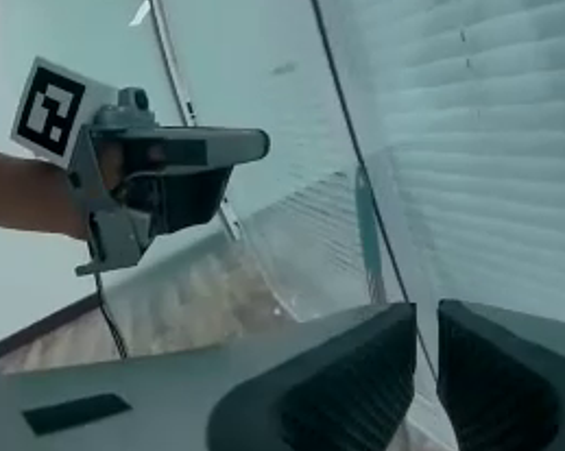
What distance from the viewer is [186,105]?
7.512ft

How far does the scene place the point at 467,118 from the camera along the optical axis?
0.693 ft

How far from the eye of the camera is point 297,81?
0.437 m

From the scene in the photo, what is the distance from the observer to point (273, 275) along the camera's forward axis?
4.770ft

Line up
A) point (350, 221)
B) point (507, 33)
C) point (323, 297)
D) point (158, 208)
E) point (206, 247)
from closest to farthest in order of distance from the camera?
point (507, 33)
point (158, 208)
point (350, 221)
point (323, 297)
point (206, 247)

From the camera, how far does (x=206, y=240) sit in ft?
8.463

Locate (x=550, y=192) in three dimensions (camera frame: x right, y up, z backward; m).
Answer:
(0.179, 0.014, -0.174)

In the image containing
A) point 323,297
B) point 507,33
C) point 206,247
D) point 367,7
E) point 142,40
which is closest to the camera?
point 507,33

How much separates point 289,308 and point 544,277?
1365 millimetres

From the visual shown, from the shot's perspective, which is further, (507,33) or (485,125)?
(485,125)

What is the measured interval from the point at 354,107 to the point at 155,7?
2.350m

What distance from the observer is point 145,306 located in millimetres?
2156

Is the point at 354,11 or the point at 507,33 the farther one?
the point at 354,11

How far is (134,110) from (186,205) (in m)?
0.095

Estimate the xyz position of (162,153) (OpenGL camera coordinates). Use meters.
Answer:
(-0.089, 0.049, -0.253)

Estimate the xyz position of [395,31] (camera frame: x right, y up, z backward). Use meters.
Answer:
(0.085, 0.162, -0.234)

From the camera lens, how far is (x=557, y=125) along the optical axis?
146 mm

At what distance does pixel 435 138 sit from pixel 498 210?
84 mm

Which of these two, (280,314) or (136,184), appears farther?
(280,314)

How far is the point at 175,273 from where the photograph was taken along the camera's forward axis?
2.401 metres

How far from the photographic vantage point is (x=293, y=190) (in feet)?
2.174

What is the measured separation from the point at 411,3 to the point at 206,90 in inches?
36.45

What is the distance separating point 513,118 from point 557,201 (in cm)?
6.9
